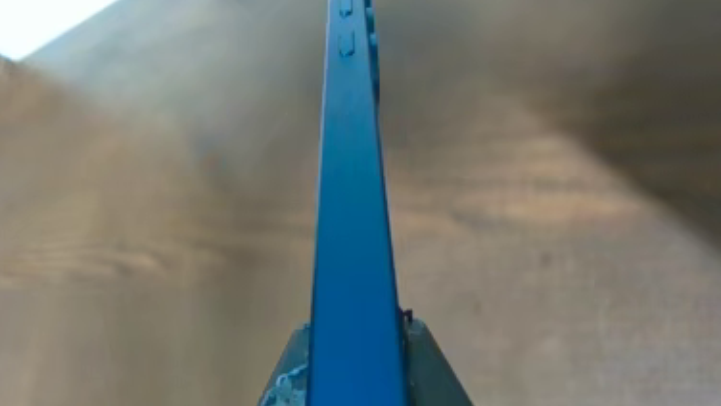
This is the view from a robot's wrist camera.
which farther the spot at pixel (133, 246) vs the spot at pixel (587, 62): The spot at pixel (133, 246).
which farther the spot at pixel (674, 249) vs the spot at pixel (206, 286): The spot at pixel (206, 286).
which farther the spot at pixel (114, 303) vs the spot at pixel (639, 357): The spot at pixel (114, 303).
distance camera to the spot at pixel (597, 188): 0.275 m.
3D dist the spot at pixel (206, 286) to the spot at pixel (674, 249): 0.286 m.
